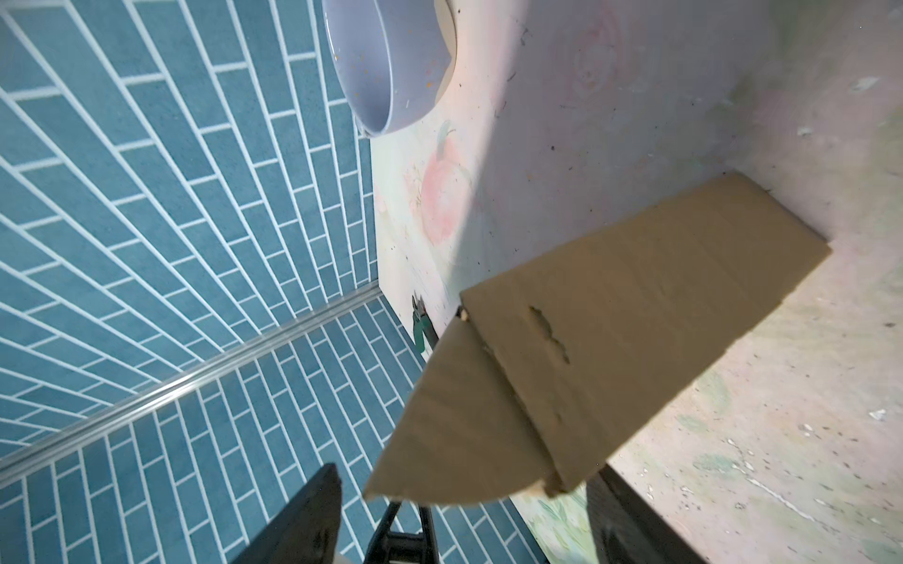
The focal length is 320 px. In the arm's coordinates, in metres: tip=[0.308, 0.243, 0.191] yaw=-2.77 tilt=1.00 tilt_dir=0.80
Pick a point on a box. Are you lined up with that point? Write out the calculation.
Box: at (581, 337)
Where the gripper would land, going straight down: (742, 242)
Gap right in the image: about -0.002 m
Gap up in the image: about 0.026 m (measured parallel to the ground, though from here the point appears below the landing spot)
Image right, in the arm's axes = (cos(yaw), sin(yaw)) = (cos(-2.77), sin(-2.77)) = (-0.932, -0.363)
Image up, in the arm's axes = (-sin(yaw), cos(yaw)) = (0.363, -0.932)
Move = gap right * image right + gap up * image up = -0.002 * (-0.932, -0.363) + 0.026 * (0.363, -0.932) = (0.011, -0.024) m
New position = tip + move = (0.308, 0.243) + (0.011, -0.024) = (0.319, 0.219) m
Length of the move = sqrt(0.011^2 + (-0.024)^2) = 0.026 m
Lined up (within 0.02 m)? 0.026 >= 0.02, so no
